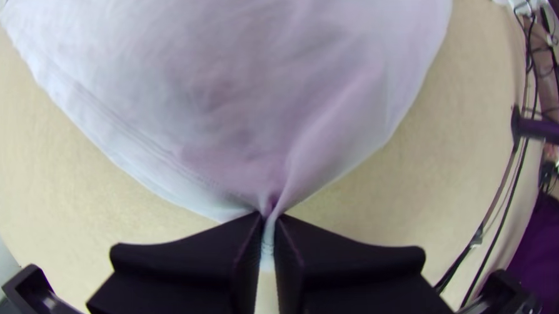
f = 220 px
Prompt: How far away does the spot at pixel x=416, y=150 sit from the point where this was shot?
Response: 125 millimetres, roughly.

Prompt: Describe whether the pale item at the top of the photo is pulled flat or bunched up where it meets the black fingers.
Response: It is bunched up and pinched together between the fingers.

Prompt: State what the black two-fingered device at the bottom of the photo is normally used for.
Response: It is used for gripping and holding objects.

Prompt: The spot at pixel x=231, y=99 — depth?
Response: It's about 102 millimetres away.

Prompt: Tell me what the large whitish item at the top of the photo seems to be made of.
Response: It seems to be made of thin, soft fabric.

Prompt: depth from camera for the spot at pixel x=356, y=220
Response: It's 126 millimetres away.

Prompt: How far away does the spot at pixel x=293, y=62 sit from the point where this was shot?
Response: The camera is 103 millimetres from the spot at pixel x=293, y=62.

